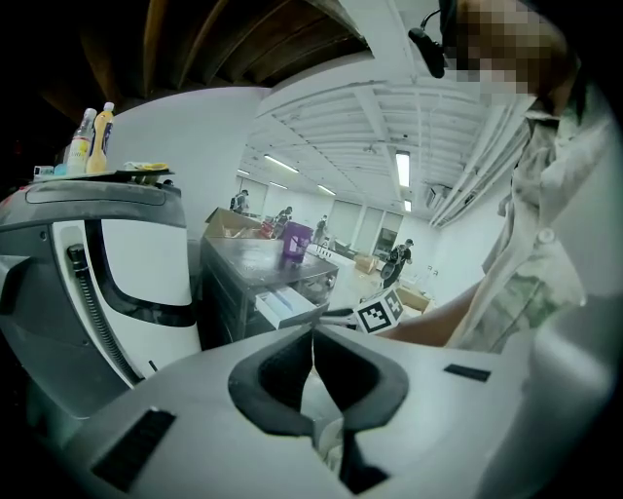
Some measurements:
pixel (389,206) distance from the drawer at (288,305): 5.27 meters.
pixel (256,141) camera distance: 3.23 meters.
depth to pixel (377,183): 3.68 meters.
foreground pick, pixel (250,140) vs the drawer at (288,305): The drawer at (288,305).
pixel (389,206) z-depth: 4.59 meters.
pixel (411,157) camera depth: 1.98 meters.
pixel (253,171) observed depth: 4.60 meters.
